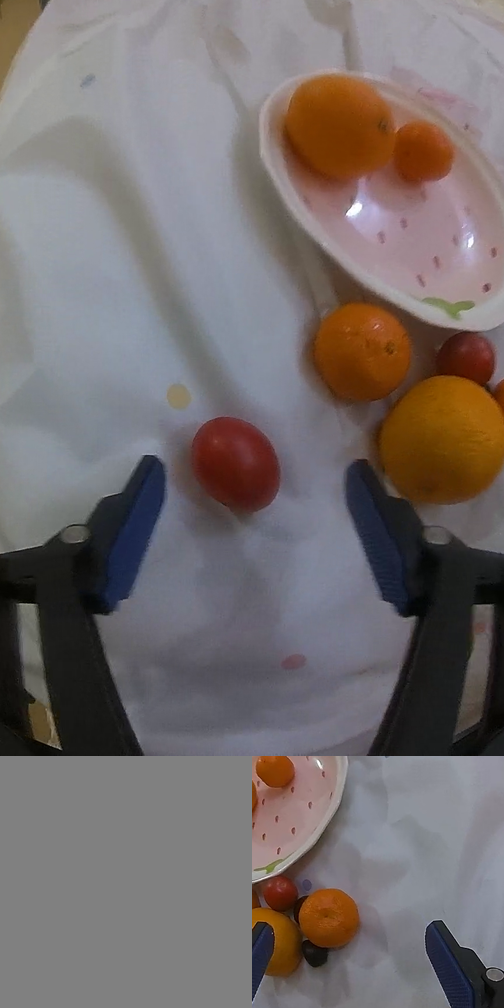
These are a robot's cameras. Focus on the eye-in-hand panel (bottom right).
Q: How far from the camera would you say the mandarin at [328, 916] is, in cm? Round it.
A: I'd estimate 18 centimeters.
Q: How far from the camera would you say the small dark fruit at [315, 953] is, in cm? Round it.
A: I'd estimate 19 centimeters.
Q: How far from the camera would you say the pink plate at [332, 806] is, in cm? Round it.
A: I'd estimate 21 centimeters.
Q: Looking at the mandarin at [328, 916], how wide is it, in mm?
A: Close to 45 millimeters.
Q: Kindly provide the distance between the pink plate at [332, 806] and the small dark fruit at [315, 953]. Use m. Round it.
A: Roughly 0.12 meters.
